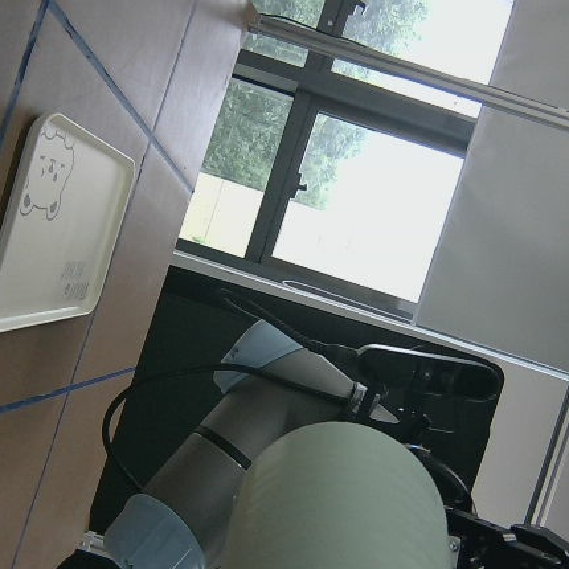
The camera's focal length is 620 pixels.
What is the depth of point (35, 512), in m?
0.95
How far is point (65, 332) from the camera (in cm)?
82.7
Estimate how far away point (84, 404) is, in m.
1.02
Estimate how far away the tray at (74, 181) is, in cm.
69.2
